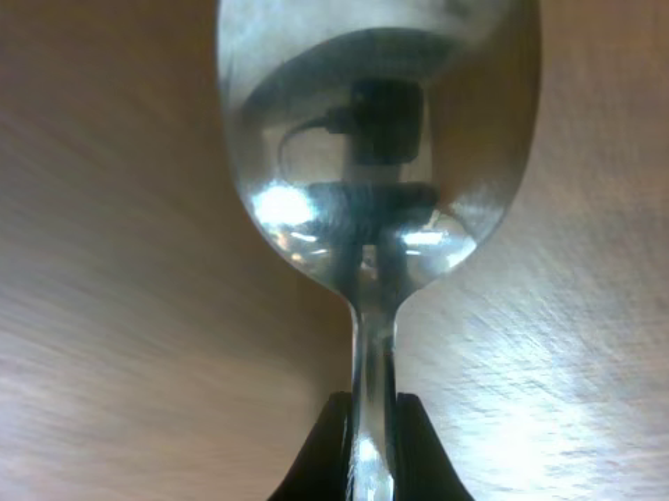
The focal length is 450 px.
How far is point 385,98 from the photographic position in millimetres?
68

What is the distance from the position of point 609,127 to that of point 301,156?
0.064 metres

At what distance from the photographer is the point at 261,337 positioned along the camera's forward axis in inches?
4.23

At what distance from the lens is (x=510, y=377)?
11.0 centimetres

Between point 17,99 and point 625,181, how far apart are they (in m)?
0.124

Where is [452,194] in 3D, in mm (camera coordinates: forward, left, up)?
(74, -20, 9)

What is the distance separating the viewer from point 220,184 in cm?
9.5

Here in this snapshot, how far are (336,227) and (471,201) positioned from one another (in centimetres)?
2.3

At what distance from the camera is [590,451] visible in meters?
0.117

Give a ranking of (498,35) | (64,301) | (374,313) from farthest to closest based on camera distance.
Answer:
(64,301) > (374,313) > (498,35)

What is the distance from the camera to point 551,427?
114 mm

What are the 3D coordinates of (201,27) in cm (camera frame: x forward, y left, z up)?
(8.5, 2.4, 4.1)

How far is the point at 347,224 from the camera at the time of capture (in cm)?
7.7

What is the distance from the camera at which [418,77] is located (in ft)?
0.219

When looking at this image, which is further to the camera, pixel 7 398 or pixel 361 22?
pixel 7 398

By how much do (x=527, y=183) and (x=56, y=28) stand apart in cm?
9.6

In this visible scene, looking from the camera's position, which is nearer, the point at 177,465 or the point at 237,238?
the point at 237,238

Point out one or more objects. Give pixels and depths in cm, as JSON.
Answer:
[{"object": "shiny spoon", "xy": [377, 153], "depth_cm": 7.2}]
